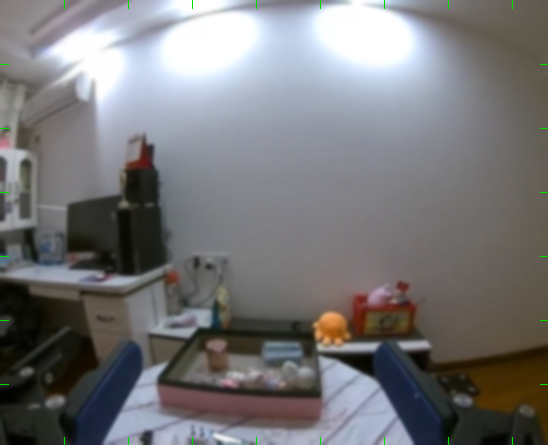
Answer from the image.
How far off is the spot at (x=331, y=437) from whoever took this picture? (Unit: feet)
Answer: 1.0 feet
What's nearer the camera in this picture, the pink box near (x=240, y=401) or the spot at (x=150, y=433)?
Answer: the spot at (x=150, y=433)
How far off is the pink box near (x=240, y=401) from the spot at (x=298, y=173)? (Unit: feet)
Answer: 4.2 feet
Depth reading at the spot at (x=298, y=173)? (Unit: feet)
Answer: 5.0 feet
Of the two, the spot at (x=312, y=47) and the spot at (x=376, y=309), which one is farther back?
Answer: the spot at (x=312, y=47)
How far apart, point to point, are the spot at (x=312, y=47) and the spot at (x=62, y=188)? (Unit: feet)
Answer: 6.9 feet
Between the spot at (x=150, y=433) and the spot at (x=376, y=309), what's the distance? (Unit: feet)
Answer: 4.0 feet
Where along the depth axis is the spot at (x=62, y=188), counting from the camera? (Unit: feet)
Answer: 5.7 feet
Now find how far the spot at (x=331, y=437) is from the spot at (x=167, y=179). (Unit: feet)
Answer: 5.3 feet
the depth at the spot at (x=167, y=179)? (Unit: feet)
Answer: 5.3 feet
